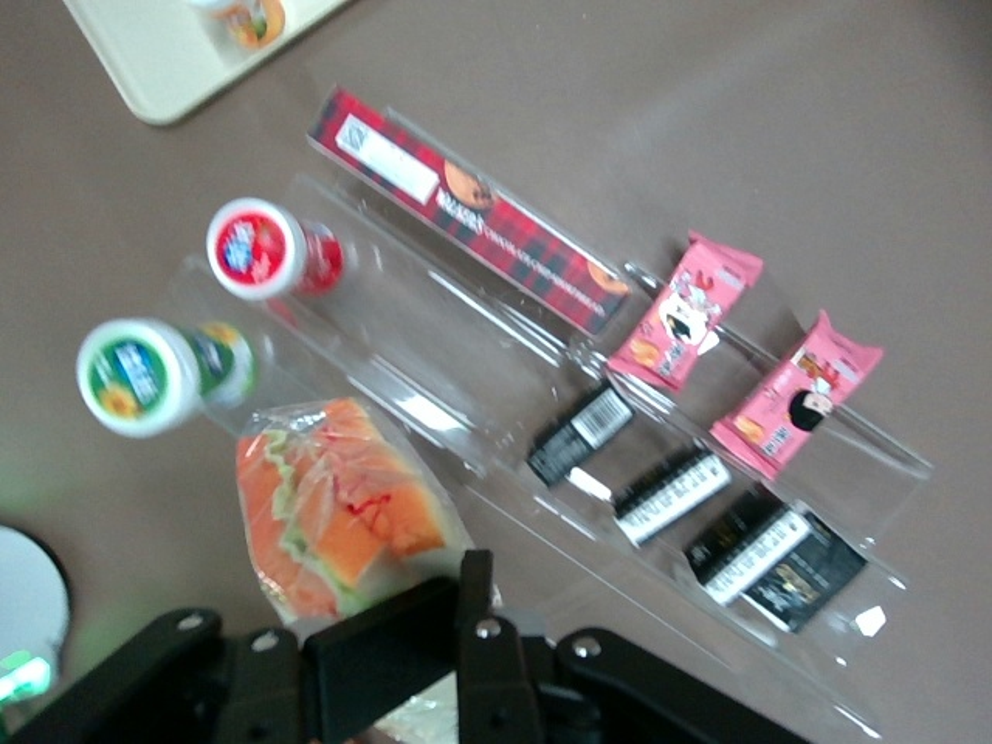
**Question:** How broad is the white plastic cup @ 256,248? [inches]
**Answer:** 2.0 inches.

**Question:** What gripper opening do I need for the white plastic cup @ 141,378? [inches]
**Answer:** 2.1 inches.

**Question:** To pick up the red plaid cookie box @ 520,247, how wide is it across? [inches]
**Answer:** 1.7 inches.

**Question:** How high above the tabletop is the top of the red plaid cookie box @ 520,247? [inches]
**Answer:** 4.4 inches.

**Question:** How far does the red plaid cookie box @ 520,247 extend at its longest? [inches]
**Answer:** 9.3 inches.

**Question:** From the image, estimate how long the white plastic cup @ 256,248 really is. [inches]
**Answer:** 3.5 inches.

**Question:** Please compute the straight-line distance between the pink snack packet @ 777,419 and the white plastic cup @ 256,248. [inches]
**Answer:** 14.4 inches.

